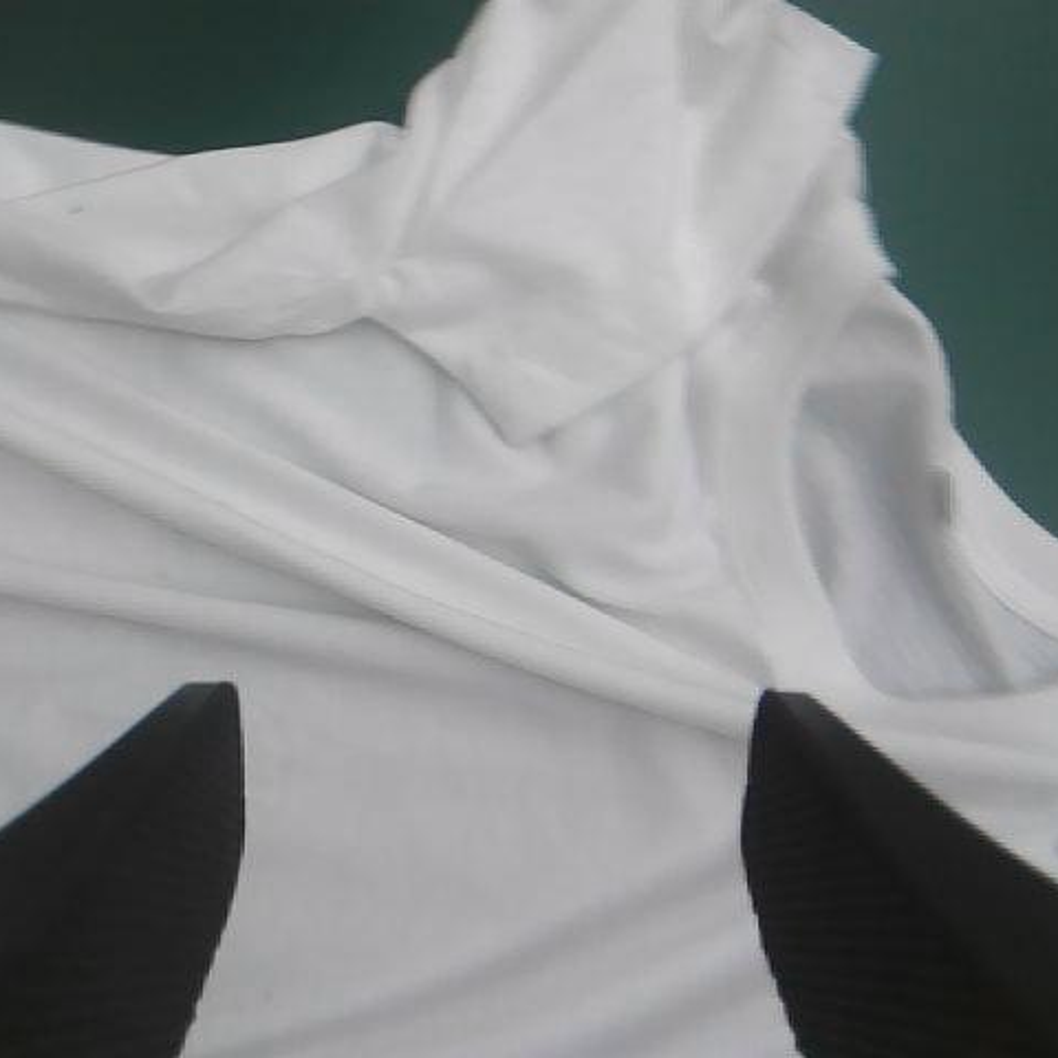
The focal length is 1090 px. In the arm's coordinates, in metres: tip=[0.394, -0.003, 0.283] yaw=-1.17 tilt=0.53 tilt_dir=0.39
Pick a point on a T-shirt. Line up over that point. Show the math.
T-shirt: at (331, 552)
Going straight down, the gripper lands at: (479, 700)
Offset right in the picture ≈ -0.046 m
Offset up in the picture ≈ 0.043 m
Picture right, in the arm's axes = (cos(yaw), sin(yaw)) = (cos(-1.17), sin(-1.17)) = (0.390, -0.921)
Picture up, in the arm's axes = (-sin(yaw), cos(yaw)) = (0.921, 0.390)
Move = offset right × picture right + offset up × picture up = -0.046 × (0.390, -0.921) + 0.043 × (0.921, 0.390) = (0.022, 0.059) m
New position = tip + move = (0.394, -0.003) + (0.022, 0.059) = (0.416, 0.056) m
Length of the move = √(0.022² + 0.059²) = 0.063 m
Lined up before moving (within 0.02 m)? 0.063 ≥ 0.02, so no
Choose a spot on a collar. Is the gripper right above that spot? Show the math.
Collar: at (926, 532)
Going straight down, the gripper lands at: (479, 700)
Offset right in the picture ≈ 0.135 m
Offset up in the picture ≈ 0.052 m
Picture right, in the arm's axes = (cos(yaw), sin(yaw)) = (cos(-1.17), sin(-1.17)) = (0.390, -0.921)
Picture up, in the arm's axes = (-sin(yaw), cos(yaw)) = (0.921, 0.390)
Move = offset right × picture right + offset up × picture up = 0.135 × (0.390, -0.921) + 0.052 × (0.921, 0.390) = (0.101, -0.104) m
New position = tip + move = (0.394, -0.003) + (0.101, -0.104) = (0.495, -0.107) m
Length of the move = √(0.101² + (-0.104)²) = 0.145 m
Lined up (within 0.02 m)? 0.145 ≥ 0.02, so no
